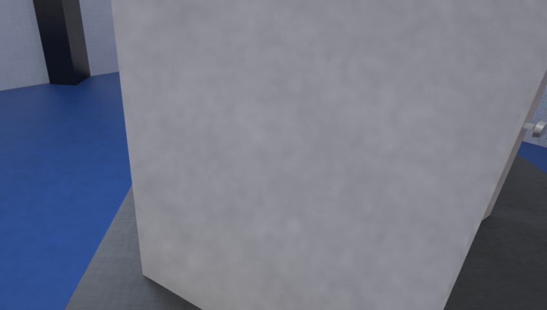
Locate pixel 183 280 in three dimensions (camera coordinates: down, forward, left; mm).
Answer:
(155, 442, 111)

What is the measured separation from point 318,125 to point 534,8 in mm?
142

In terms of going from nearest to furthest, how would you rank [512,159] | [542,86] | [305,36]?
1. [305,36]
2. [542,86]
3. [512,159]

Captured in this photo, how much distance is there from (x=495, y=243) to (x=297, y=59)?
21.54 inches

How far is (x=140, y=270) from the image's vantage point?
49.3 cm

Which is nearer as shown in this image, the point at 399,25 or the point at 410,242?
the point at 399,25

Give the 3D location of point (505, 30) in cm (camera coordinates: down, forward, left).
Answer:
(-6.7, 19.3, -12.5)

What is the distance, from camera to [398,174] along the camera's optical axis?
0.253 m

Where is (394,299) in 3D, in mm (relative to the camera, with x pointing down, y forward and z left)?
(119, 294, -99)

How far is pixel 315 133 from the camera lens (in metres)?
0.274

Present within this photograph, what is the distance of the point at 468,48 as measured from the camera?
8.05 inches

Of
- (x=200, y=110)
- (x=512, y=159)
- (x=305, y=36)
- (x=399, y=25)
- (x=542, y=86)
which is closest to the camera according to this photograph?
(x=399, y=25)

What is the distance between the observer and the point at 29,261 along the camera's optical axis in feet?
4.452

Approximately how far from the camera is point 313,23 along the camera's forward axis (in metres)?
0.244

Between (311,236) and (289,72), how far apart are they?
0.468 feet

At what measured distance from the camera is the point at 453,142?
227 mm

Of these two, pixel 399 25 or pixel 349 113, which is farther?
pixel 349 113

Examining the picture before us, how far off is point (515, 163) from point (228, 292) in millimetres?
834

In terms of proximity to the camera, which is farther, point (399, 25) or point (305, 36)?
point (305, 36)

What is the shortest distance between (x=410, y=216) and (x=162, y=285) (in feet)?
1.146

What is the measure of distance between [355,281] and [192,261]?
19.8 centimetres

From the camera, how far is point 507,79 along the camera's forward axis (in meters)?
0.201

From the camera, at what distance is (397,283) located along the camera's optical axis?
28.7 cm
